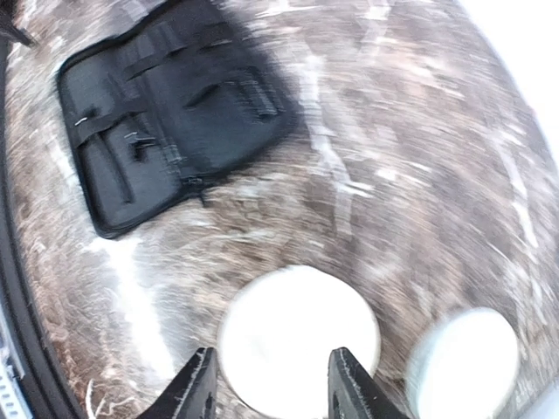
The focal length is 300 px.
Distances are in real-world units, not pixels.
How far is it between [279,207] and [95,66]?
0.840 feet

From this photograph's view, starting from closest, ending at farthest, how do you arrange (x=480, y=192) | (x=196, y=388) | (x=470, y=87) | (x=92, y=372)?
(x=196, y=388)
(x=92, y=372)
(x=480, y=192)
(x=470, y=87)

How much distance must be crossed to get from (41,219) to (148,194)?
0.428 ft

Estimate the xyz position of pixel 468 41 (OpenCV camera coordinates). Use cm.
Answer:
(29.7, -25.4, 33.3)

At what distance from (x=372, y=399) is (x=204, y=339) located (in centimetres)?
20.9

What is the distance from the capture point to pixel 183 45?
0.27m

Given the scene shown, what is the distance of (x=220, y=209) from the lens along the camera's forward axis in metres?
0.26

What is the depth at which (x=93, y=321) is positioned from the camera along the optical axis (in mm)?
233

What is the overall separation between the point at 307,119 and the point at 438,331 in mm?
233

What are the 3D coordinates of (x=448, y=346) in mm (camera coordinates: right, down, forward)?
(142, 109, 194)

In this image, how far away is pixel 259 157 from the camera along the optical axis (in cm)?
27.3

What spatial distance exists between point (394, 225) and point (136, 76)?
0.30 m

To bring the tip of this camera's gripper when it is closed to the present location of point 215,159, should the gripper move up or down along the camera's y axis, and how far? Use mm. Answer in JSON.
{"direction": "up", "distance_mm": 96}

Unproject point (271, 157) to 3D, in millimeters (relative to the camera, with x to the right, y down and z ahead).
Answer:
(0, -49, 274)

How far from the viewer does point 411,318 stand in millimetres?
257

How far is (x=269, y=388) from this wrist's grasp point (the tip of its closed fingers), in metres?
0.11

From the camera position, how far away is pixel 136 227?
25.2cm

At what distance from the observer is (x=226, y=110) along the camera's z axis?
0.842ft

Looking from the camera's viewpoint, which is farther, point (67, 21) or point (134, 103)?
point (67, 21)

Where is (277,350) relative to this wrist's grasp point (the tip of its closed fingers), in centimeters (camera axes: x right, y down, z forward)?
(0.3, 4.2, 9.2)

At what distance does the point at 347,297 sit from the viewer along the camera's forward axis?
0.20 meters

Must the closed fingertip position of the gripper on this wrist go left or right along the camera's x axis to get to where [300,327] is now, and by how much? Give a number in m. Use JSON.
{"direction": "right", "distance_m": 0.019}

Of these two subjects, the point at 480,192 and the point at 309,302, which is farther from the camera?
the point at 480,192

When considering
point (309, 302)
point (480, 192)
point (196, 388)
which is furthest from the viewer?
point (480, 192)

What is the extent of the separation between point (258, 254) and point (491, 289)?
266 mm

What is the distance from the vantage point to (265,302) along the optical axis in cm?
19.0
